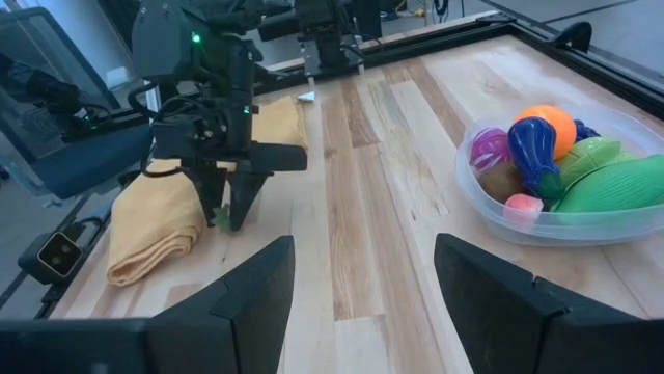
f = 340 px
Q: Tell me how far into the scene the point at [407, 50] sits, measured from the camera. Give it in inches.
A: 27.7 in
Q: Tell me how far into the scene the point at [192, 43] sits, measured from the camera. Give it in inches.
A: 11.6 in
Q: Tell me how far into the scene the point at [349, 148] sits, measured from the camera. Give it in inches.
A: 19.5 in
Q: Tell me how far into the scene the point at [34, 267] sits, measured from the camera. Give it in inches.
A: 14.7 in
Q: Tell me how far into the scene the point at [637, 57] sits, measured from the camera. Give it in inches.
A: 86.7 in
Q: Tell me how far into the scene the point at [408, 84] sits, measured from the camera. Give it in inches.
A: 24.0 in
